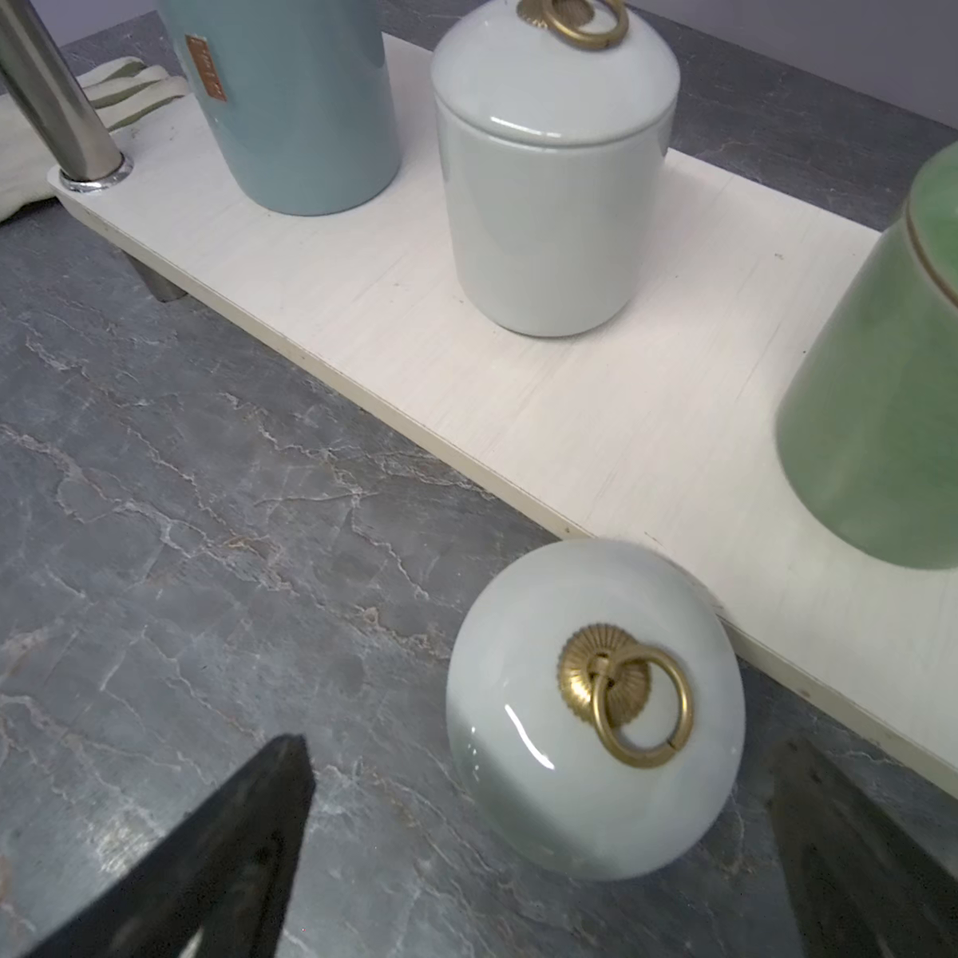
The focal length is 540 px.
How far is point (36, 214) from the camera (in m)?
0.338
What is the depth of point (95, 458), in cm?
25.3
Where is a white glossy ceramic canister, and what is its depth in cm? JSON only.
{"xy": [511, 796], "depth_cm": 12.2}
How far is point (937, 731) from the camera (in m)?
0.146
